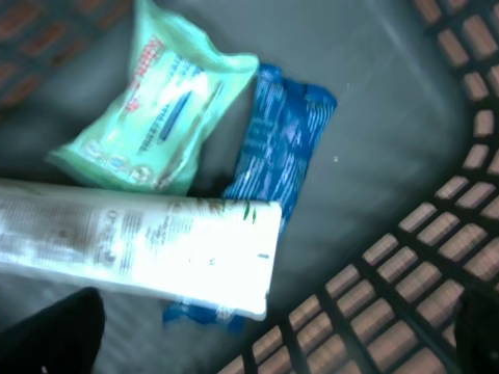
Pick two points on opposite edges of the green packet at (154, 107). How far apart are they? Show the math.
True size ≈ 11.7 cm
Edge pixels: (109, 188), (199, 29)
Size in pixels = √((199 - 109)² + (188 - 29)²) = 183 px
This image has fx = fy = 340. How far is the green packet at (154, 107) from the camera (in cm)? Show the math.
Distance = focal length × true size / size in pixels = 340 × 11.7 / 183 = 21.7 cm
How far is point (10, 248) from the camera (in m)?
0.178
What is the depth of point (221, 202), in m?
0.220
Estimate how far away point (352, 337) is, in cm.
20.7
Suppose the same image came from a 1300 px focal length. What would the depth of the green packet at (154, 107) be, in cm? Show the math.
Distance = focal length × true size / size in pixels = 1300 × 11.7 / 183 = 83.1 cm
